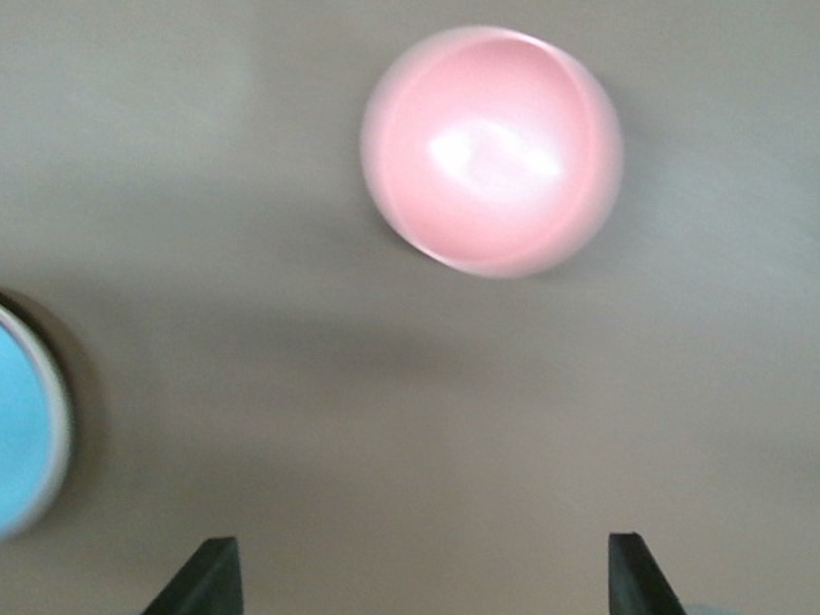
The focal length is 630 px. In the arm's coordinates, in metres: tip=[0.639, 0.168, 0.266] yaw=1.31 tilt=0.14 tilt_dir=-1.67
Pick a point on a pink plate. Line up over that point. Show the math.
Pink plate: at (490, 149)
Going straight down, the gripper lands at: (502, 347)
Gap right in the image: about -0.006 m
Gap up in the image: about 0.131 m
Image right, in the arm's axes = (cos(yaw), sin(yaw)) = (cos(1.31), sin(1.31)) = (0.258, 0.966)
Image up, in the arm's axes = (-sin(yaw), cos(yaw)) = (-0.966, 0.258)
Move = gap right * image right + gap up * image up = -0.006 * (0.258, 0.966) + 0.131 * (-0.966, 0.258) = (-0.128, 0.028) m
Goal = tip + move = (0.639, 0.168) + (-0.128, 0.028) = (0.511, 0.196) m
Distance to move = sqrt((-0.128)^2 + 0.028^2) = 0.131 m
Lined up before moving (within 0.02 m)? 0.131 >= 0.02, so no
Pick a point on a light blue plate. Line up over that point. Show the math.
Light blue plate: at (5, 397)
Going straight down, the gripper lands at: (502, 347)
Gap right in the image: about -0.358 m
Gap up in the image: about -0.036 m
Image right, in the arm's axes = (cos(yaw), sin(yaw)) = (cos(1.31), sin(1.31)) = (0.258, 0.966)
Image up, in the arm's axes = (-sin(yaw), cos(yaw)) = (-0.966, 0.258)
Move = gap right * image right + gap up * image up = -0.358 * (0.258, 0.966) + (-0.036) * (-0.966, 0.258) = (-0.058, -0.355) m
Goal = tip + move = (0.639, 0.168) + (-0.058, -0.355) = (0.581, -0.187) m
Distance to move = sqrt((-0.058)^2 + (-0.355)^2) = 0.360 m
Lined up before moving (within 0.02 m)? 0.360 >= 0.02, so no
